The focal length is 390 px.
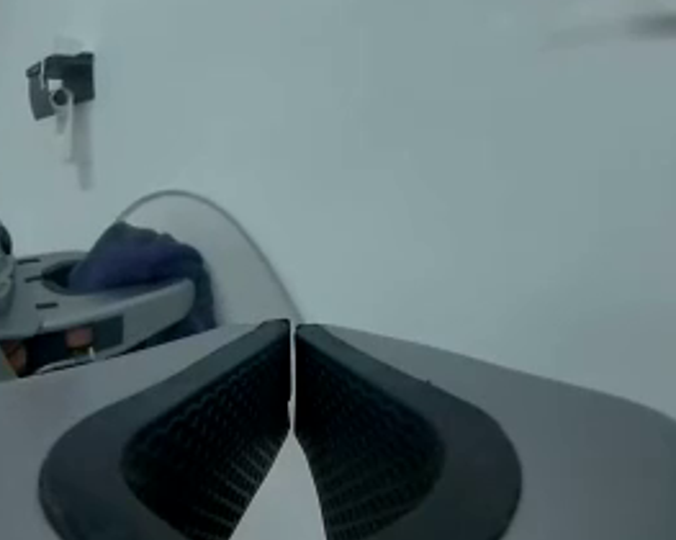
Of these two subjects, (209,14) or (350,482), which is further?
(209,14)

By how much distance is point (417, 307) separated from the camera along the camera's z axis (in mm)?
510

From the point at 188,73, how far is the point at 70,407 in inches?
25.10

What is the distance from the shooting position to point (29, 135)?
2.962 feet

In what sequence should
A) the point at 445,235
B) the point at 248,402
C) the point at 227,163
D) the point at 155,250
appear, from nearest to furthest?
the point at 248,402 < the point at 155,250 < the point at 445,235 < the point at 227,163

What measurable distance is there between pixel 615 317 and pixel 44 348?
0.508 m

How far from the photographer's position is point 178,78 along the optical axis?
57.1cm

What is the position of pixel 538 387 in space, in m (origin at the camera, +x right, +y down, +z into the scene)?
(0.040, 0.025, 0.078)

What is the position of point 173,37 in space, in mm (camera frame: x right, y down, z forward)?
(-290, -390, 549)

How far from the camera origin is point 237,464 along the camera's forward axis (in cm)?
9.4

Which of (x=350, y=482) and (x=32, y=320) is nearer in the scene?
(x=350, y=482)

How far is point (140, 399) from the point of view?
0.070 m

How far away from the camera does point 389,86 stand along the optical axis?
0.426 meters

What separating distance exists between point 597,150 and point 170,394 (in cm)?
43.4

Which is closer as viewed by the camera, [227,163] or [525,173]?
[525,173]

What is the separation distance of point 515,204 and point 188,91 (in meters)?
0.525

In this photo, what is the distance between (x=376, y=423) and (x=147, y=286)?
0.185 m

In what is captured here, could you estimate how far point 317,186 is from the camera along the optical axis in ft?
1.703

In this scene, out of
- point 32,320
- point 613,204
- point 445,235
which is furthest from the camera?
point 445,235

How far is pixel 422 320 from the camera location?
51.3cm

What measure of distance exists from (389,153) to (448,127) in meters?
0.079

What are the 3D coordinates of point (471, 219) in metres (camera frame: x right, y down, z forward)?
(0.154, -0.052, 0.441)

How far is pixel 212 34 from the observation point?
511 mm
